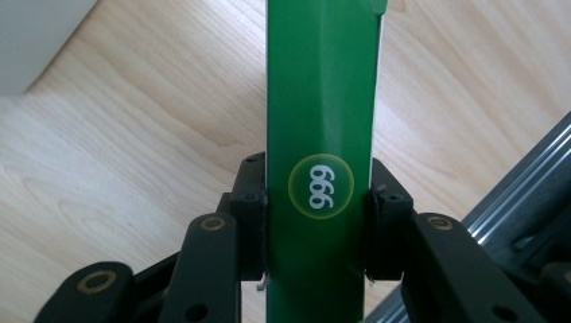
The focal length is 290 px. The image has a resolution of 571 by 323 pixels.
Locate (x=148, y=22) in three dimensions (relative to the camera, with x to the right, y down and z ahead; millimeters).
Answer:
(-96, -98, 206)

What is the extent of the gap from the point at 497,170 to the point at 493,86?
7.3cm

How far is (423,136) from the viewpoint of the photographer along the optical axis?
24.4cm

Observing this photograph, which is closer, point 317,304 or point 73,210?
point 317,304

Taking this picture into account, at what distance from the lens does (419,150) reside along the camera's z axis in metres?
0.246

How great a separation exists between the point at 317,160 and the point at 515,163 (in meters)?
0.264

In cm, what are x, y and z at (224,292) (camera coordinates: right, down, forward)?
(-1.1, 2.3, 5.1)

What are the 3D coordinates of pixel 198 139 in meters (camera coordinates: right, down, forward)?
(-0.067, -0.017, 0.227)

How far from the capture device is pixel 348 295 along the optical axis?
0.085m

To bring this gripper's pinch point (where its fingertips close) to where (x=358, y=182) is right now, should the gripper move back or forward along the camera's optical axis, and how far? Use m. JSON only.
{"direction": "back", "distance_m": 0.032}

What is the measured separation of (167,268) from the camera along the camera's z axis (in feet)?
0.226

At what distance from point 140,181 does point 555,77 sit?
13.80 inches

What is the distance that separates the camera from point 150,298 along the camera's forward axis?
65mm

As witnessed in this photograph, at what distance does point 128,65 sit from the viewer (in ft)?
0.691

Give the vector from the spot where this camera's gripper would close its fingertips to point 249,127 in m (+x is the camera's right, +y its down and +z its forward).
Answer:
(-0.036, -0.033, 0.116)

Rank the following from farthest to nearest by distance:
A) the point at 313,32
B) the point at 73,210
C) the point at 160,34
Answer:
the point at 73,210
the point at 160,34
the point at 313,32

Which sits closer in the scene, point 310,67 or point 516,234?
point 310,67

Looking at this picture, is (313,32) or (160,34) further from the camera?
(160,34)

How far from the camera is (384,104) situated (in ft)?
0.770

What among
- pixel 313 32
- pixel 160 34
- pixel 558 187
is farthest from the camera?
pixel 558 187

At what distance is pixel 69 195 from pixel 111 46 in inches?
4.71

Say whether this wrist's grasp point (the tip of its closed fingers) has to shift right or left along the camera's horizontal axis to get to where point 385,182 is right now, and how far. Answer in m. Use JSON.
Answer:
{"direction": "right", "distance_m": 0.021}

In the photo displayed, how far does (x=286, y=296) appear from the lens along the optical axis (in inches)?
3.36

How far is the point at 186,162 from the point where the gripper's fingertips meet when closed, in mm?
146

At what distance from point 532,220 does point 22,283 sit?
136.0 cm

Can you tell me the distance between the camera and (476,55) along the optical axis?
23.3 cm

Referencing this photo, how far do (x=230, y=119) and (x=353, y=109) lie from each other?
161 mm
